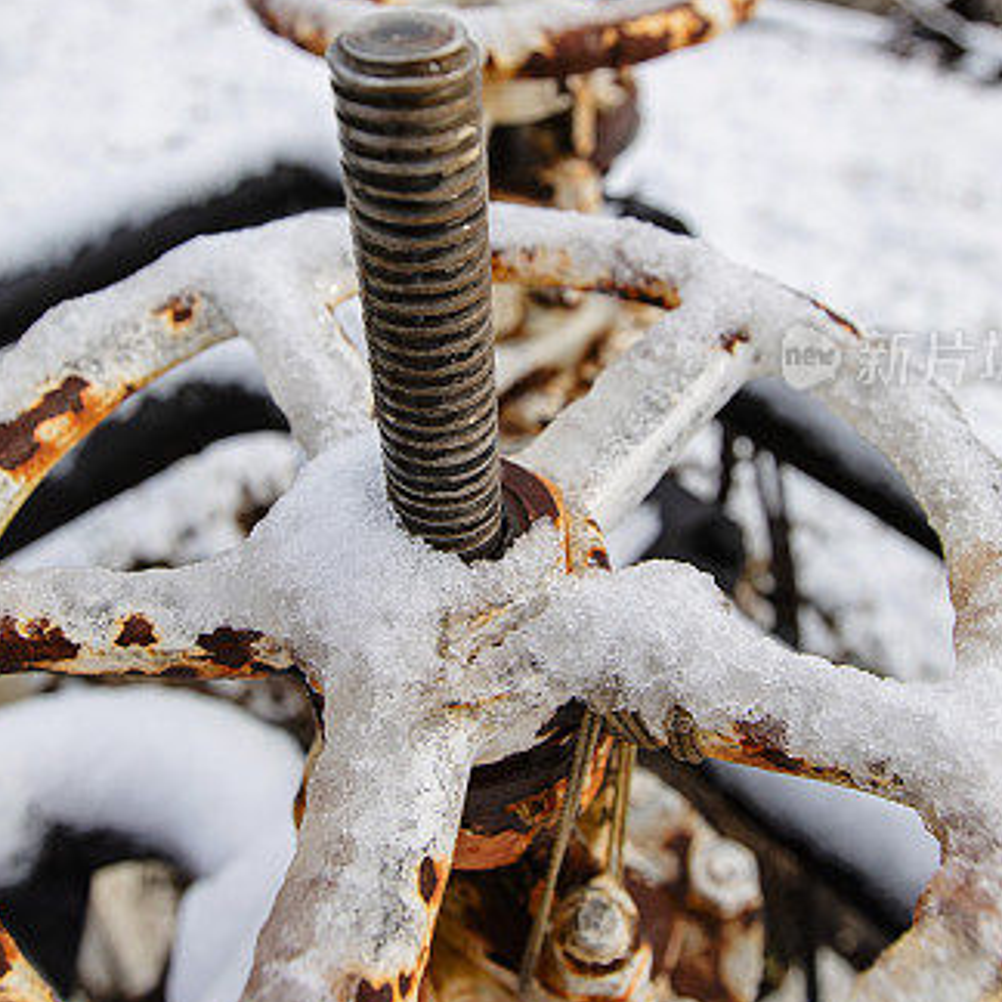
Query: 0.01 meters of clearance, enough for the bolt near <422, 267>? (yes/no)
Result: No
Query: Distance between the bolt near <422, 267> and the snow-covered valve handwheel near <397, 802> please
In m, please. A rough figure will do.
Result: Estimated: 0.14 meters.
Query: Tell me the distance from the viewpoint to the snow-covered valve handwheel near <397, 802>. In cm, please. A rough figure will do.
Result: Maybe 37 centimeters.
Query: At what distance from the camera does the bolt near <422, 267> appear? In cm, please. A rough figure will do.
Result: The bolt near <422, 267> sits about 35 centimeters away.
